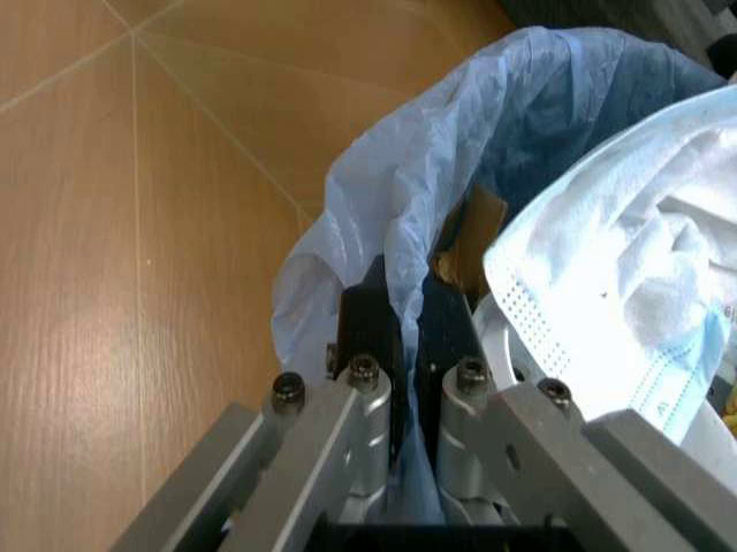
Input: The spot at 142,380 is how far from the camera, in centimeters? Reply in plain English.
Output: The spot at 142,380 sits 26.5 centimeters from the camera.
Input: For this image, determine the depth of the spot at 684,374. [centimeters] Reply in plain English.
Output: In camera coordinates, the spot at 684,374 has a depth of 12.2 centimeters.
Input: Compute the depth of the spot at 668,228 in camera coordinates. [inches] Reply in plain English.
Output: The spot at 668,228 appears at a camera distance of 4.8 inches.
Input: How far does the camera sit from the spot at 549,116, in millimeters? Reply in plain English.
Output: In camera coordinates, the spot at 549,116 has a depth of 151 millimeters.
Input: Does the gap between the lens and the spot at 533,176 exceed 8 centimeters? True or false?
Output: True.
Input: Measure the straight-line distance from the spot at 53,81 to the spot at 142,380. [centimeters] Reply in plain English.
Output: The spot at 142,380 lies at a distance from the spot at 53,81 of about 19.6 centimeters.
